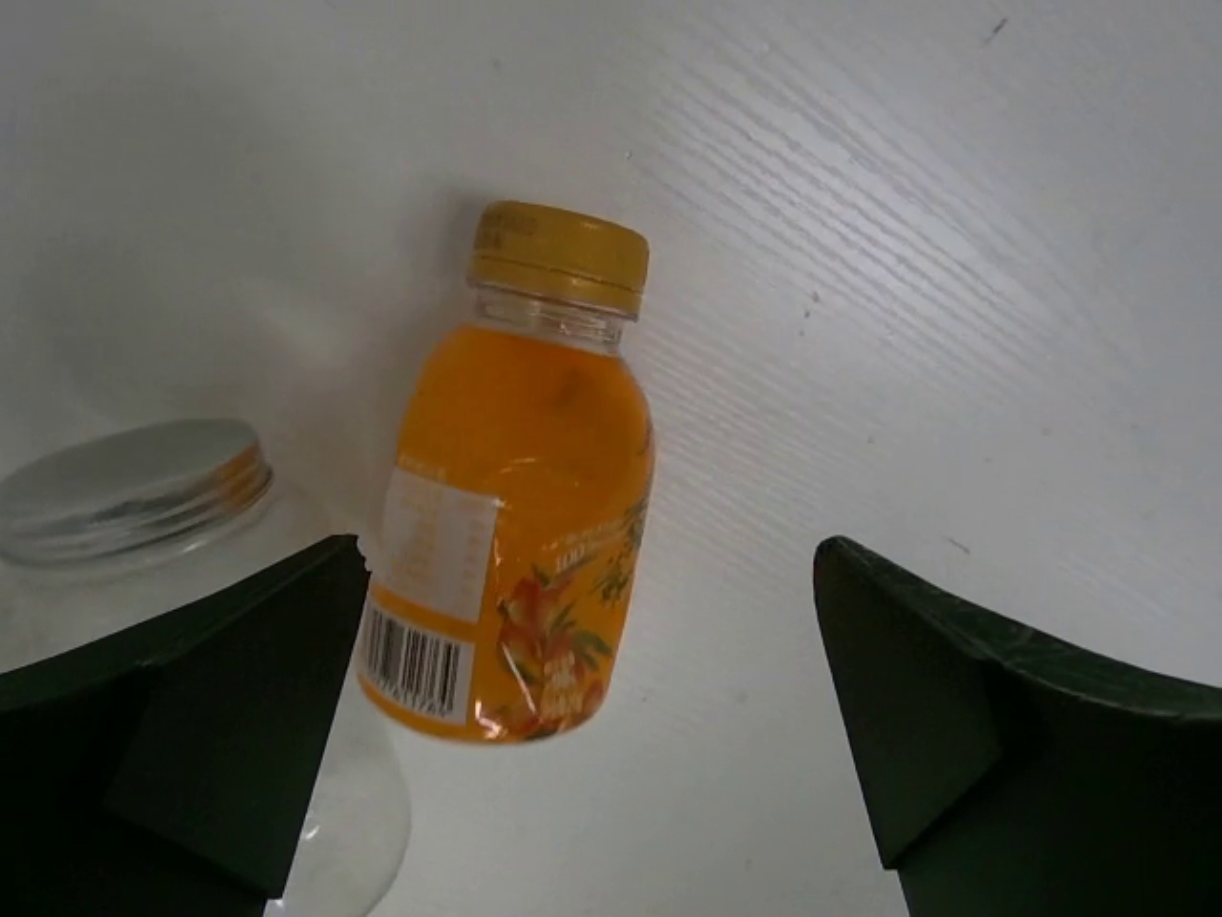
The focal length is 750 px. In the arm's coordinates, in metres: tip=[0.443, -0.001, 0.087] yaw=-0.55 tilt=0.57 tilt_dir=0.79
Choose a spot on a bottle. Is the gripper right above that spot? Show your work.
Bottle: pixel (524, 467)
Where the gripper would land: (582, 531)
Error right in the image ≈ -0.012 m
Error up in the image ≈ 0.015 m
Image right, in the arm's axes = (cos(yaw), sin(yaw)) = (cos(-0.55), sin(-0.55)) = (0.853, -0.523)
Image up, in the arm's axes = (-sin(yaw), cos(yaw)) = (0.523, 0.853)
Move = error right · image right + error up · image up = -0.012 · (0.853, -0.523) + 0.015 · (0.523, 0.853) = (-0.002, 0.019) m
Target = tip + move = (0.443, -0.001) + (-0.002, 0.019) = (0.441, 0.018) m
Length of the move = √((-0.002)² + 0.019²) = 0.019 m
Lined up (within 0.02 m)? 0.019 < 0.02, so yes
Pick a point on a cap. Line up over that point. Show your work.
Cap: pixel (537, 249)
Where the gripper would land: (582, 531)
Error right in the image ≈ -0.006 m
Error up in the image ≈ 0.056 m
Image right, in the arm's axes = (cos(yaw), sin(yaw)) = (cos(-0.55), sin(-0.55)) = (0.853, -0.523)
Image up, in the arm's axes = (-sin(yaw), cos(yaw)) = (0.523, 0.853)
Move = error right · image right + error up · image up = -0.006 · (0.853, -0.523) + 0.056 · (0.523, 0.853) = (0.024, 0.051) m
Target = tip + move = (0.443, -0.001) + (0.024, 0.051) = (0.467, 0.050) m
Length of the move = √(0.024² + 0.051²) = 0.056 m
Lined up to begin with (within 0.02 m)? 0.056 ≥ 0.02, so no
